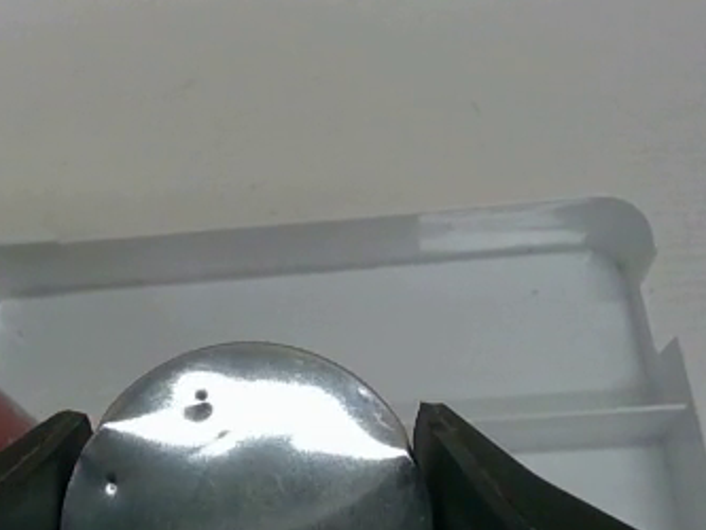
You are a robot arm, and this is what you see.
Query: How far away does pixel (193, 514) sit from the point where this was shot?
Result: ~11.4 cm
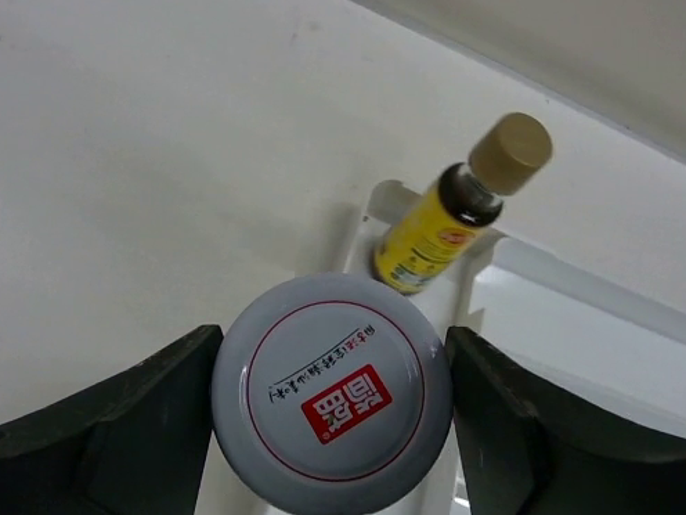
Query: How far away does pixel (339, 146) sit from the point where this was shot?
Result: ~39.6 cm
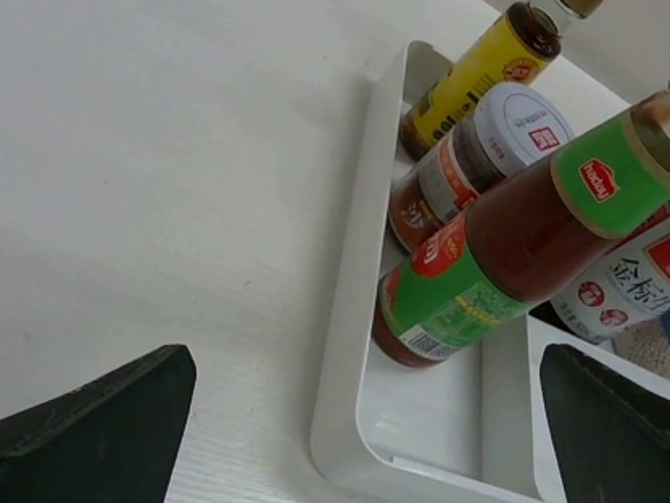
Query: How far away does pixel (619, 70) sit from the point where this was shot?
Result: ~62.7 cm
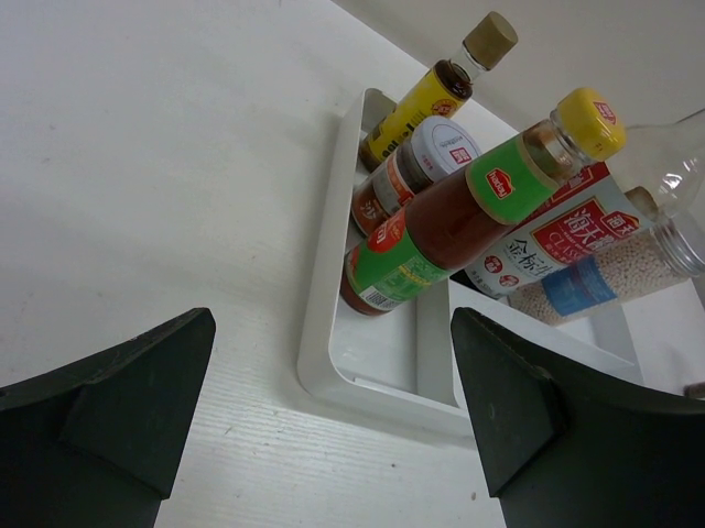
Query: How far away does pixel (613, 79) sit from the point where this was shot?
Result: ~56.5 cm
